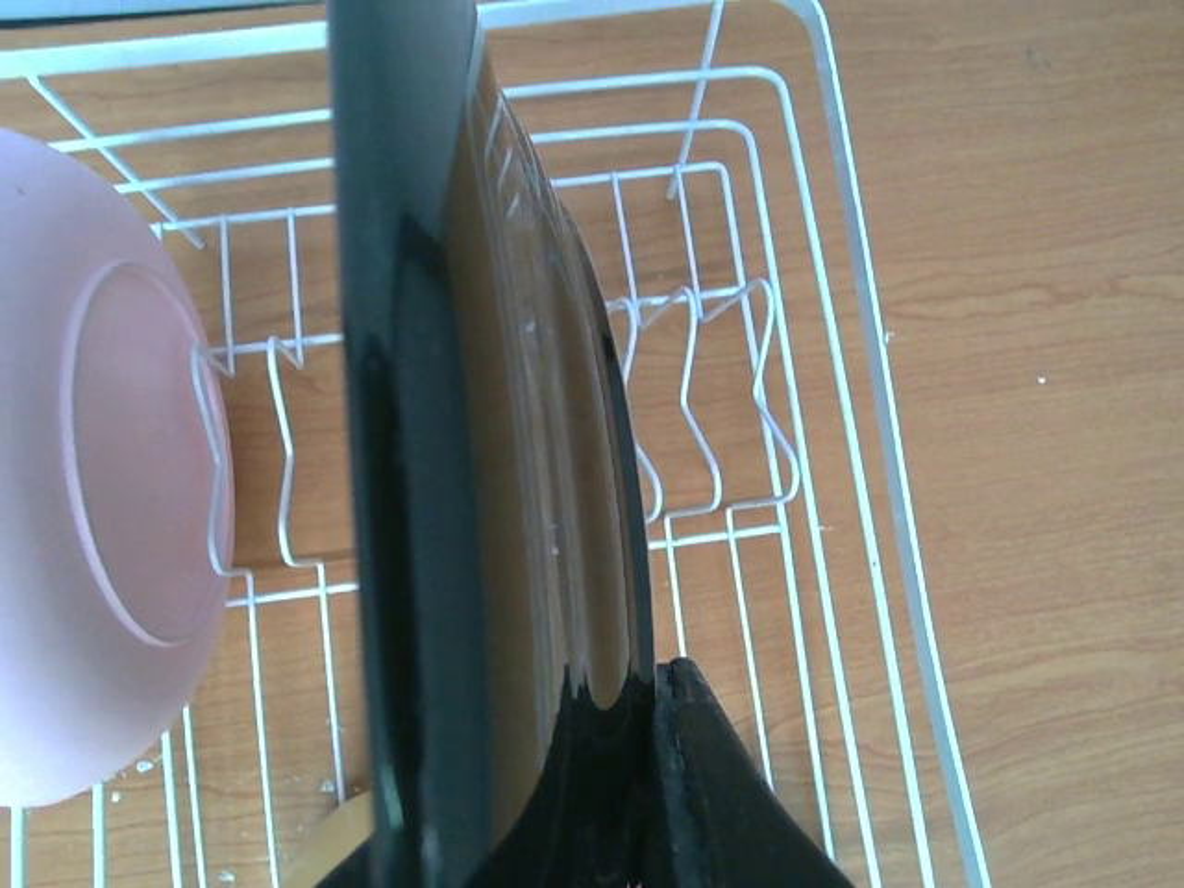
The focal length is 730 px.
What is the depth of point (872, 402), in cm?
34.5
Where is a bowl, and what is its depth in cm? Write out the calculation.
Location: (117, 498)
Edges: (116, 195), (116, 770)
Apparent span = 770 - 195 = 575 px
True span ~ 17.1 cm
Depth = focal length * true span / apparent span = 730 * 17.1 / 575 = 21.7 cm
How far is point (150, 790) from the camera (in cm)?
31.1
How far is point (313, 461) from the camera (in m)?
0.335
